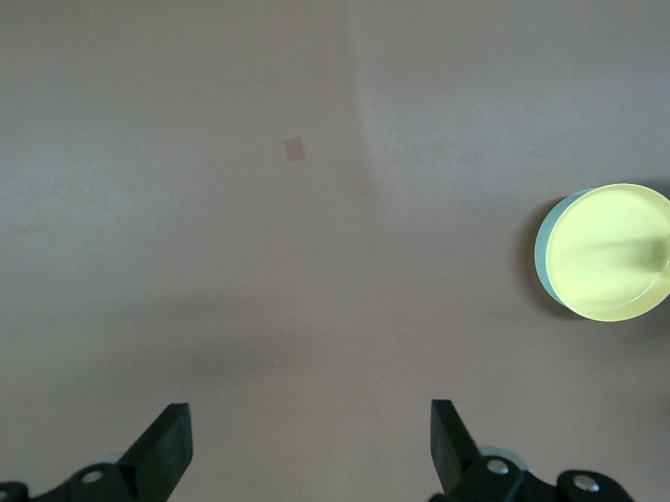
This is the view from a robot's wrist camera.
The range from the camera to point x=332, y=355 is 23 in.
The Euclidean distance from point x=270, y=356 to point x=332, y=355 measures 4 in.
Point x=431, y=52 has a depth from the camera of 22 in.
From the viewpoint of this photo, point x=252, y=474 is 24 in away.
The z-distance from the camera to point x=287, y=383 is 23 in.
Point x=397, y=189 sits 22 in from the camera.
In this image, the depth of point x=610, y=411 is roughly 24 in.
